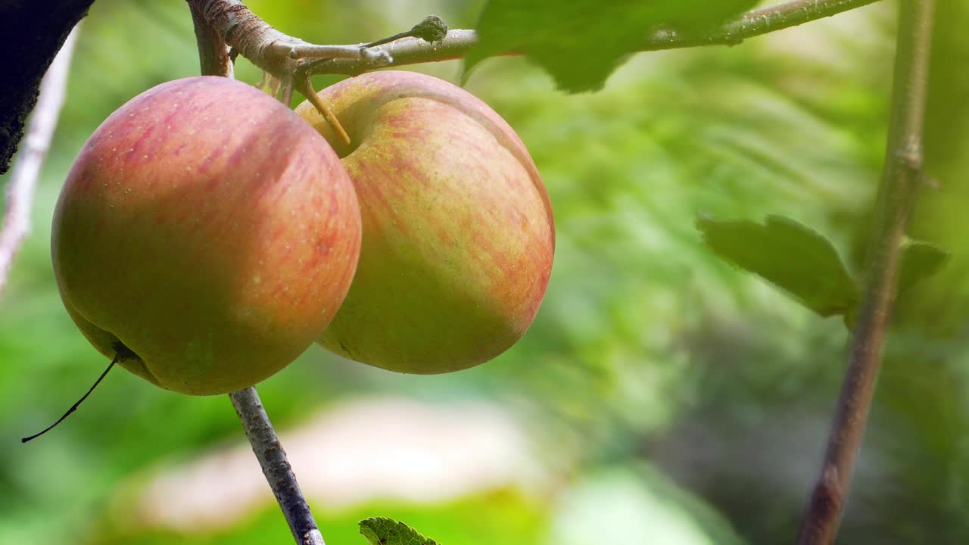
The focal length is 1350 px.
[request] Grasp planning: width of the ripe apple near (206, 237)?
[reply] 6.9 centimetres
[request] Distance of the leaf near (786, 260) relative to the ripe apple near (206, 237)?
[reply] 12.7 centimetres
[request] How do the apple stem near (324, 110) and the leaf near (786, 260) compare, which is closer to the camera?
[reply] The leaf
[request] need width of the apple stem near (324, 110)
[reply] 0.3 centimetres
